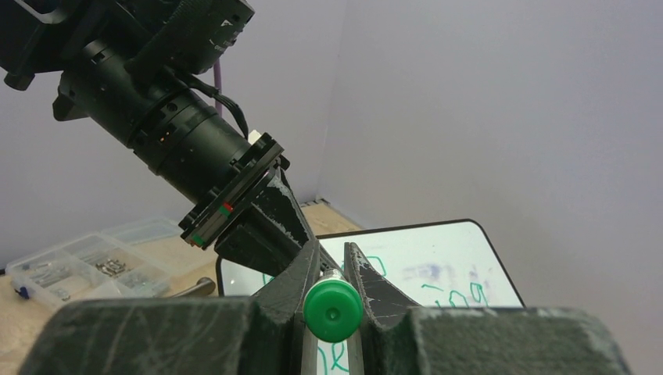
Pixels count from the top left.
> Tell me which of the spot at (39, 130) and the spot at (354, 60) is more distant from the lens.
spot at (354, 60)
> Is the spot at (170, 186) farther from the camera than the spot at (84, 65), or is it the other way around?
spot at (170, 186)
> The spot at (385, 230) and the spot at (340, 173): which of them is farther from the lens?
spot at (340, 173)
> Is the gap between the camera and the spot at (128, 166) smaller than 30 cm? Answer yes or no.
no
